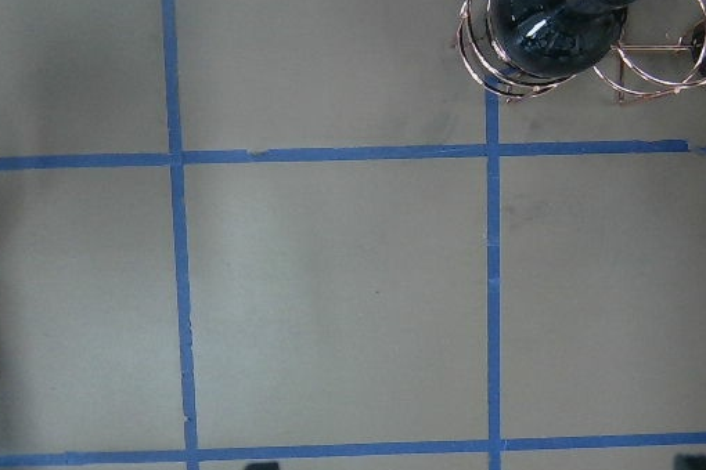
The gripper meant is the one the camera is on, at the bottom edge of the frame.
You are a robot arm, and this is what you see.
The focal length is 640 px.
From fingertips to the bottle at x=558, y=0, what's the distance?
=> 22.7 centimeters
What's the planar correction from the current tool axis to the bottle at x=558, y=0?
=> right 5.1 centimeters; up 15.2 centimeters
